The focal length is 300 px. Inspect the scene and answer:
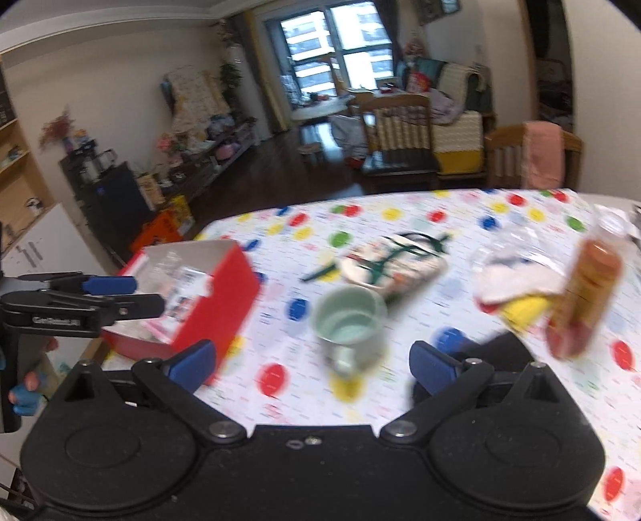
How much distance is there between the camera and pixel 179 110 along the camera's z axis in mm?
2883

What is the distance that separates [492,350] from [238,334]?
0.359m

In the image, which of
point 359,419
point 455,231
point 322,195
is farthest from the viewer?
point 322,195

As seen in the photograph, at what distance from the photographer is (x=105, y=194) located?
182.3cm

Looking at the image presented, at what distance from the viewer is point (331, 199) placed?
2.284m

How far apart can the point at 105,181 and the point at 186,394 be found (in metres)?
2.452

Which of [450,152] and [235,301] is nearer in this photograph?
[235,301]

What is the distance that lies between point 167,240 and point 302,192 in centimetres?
125.0

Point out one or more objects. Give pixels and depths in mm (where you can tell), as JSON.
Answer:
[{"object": "tea bottle", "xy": [589, 289]}, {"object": "open red box", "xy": [216, 305], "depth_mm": 409}, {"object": "pale green mug", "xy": [349, 325], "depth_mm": 386}, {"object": "floral pouch", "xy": [393, 265]}]

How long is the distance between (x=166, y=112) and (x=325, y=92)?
2.600 metres

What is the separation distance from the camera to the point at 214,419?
0.209 feet

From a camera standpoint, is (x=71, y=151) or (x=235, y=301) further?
(x=71, y=151)

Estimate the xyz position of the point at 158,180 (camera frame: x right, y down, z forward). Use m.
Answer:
(-1.621, -0.981, 2.702)

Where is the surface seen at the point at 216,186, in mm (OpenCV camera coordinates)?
(-1178, -1065, 3350)

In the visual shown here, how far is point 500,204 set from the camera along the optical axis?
0.522 m

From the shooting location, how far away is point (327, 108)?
311.1cm

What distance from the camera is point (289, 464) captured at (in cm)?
5.1

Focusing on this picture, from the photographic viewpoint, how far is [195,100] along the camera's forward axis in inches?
122.38
